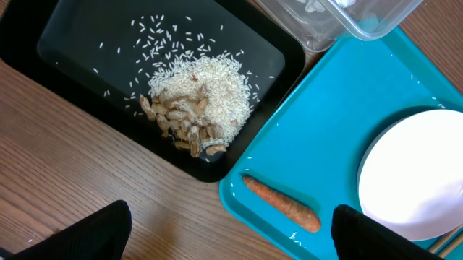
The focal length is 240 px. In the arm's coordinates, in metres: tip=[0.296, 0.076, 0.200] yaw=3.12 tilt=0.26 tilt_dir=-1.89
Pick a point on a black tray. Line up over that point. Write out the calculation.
Black tray: at (52, 50)
Going straight down, the gripper lands at: (219, 124)
Gap right in the image: about -0.189 m
Gap up in the image: about 0.084 m
Image right, in the arm's axes = (cos(yaw), sin(yaw)) = (cos(3.12), sin(3.12)) = (-1.000, 0.022)
Image up, in the arm's axes = (-sin(yaw), cos(yaw)) = (-0.022, -1.000)
Move = gap right * image right + gap up * image up = -0.189 * (-1.000, 0.022) + 0.084 * (-0.022, -1.000) = (0.187, -0.088) m
Goal = tip + move = (0.296, 0.076) + (0.187, -0.088) = (0.483, -0.012) m
Length of the move = sqrt(0.187^2 + (-0.088)^2) = 0.207 m
Lined up to begin with (within 0.02 m)? 0.207 >= 0.02, so no
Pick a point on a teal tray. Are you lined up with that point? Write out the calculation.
Teal tray: at (373, 83)
Going straight down, the gripper lands at: (219, 124)
Gap right in the image: about 0.196 m
Gap up in the image: about 0.051 m
Image right, in the arm's axes = (cos(yaw), sin(yaw)) = (cos(3.12), sin(3.12)) = (-1.000, 0.022)
Image up, in the arm's axes = (-sin(yaw), cos(yaw)) = (-0.022, -1.000)
Move = gap right * image right + gap up * image up = 0.196 * (-1.000, 0.022) + 0.051 * (-0.022, -1.000) = (-0.197, -0.047) m
Goal = tip + move = (0.296, 0.076) + (-0.197, -0.047) = (0.099, 0.029) m
Length of the move = sqrt((-0.197)^2 + (-0.047)^2) = 0.203 m
Lined up (within 0.02 m)? 0.203 >= 0.02, so no
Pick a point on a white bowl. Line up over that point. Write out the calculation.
White bowl: at (410, 170)
Going straight down, the gripper lands at: (219, 124)
Gap right in the image: about 0.268 m
Gap up in the image: about -0.067 m
Image right, in the arm's axes = (cos(yaw), sin(yaw)) = (cos(3.12), sin(3.12)) = (-1.000, 0.022)
Image up, in the arm's axes = (-sin(yaw), cos(yaw)) = (-0.022, -1.000)
Move = gap right * image right + gap up * image up = 0.268 * (-1.000, 0.022) + (-0.067) * (-0.022, -1.000) = (-0.267, 0.073) m
Goal = tip + move = (0.296, 0.076) + (-0.267, 0.073) = (0.029, 0.149) m
Length of the move = sqrt((-0.267)^2 + 0.073^2) = 0.277 m
Lined up to begin with (within 0.02 m)? 0.277 >= 0.02, so no
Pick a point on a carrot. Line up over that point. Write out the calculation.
Carrot: at (294, 210)
Going straight down, the gripper lands at: (219, 124)
Gap right in the image: about 0.097 m
Gap up in the image: about -0.112 m
Image right, in the arm's axes = (cos(yaw), sin(yaw)) = (cos(3.12), sin(3.12)) = (-1.000, 0.022)
Image up, in the arm's axes = (-sin(yaw), cos(yaw)) = (-0.022, -1.000)
Move = gap right * image right + gap up * image up = 0.097 * (-1.000, 0.022) + (-0.112) * (-0.022, -1.000) = (-0.095, 0.114) m
Goal = tip + move = (0.296, 0.076) + (-0.095, 0.114) = (0.201, 0.190) m
Length of the move = sqrt((-0.095)^2 + 0.114^2) = 0.148 m
Lined up to begin with (within 0.02 m)? 0.148 >= 0.02, so no
